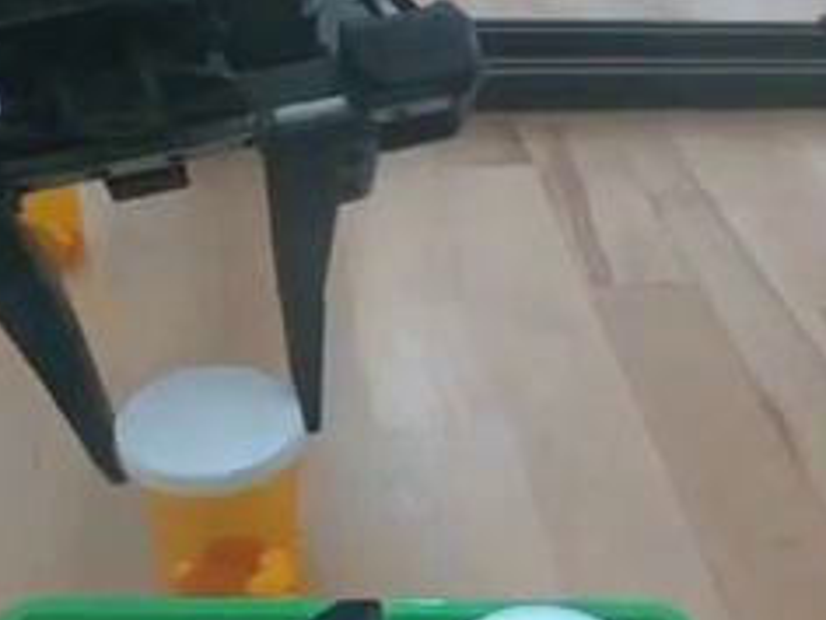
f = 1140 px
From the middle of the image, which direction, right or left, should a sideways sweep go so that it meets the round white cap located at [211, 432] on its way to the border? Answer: left
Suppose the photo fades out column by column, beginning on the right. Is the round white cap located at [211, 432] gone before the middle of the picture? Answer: no
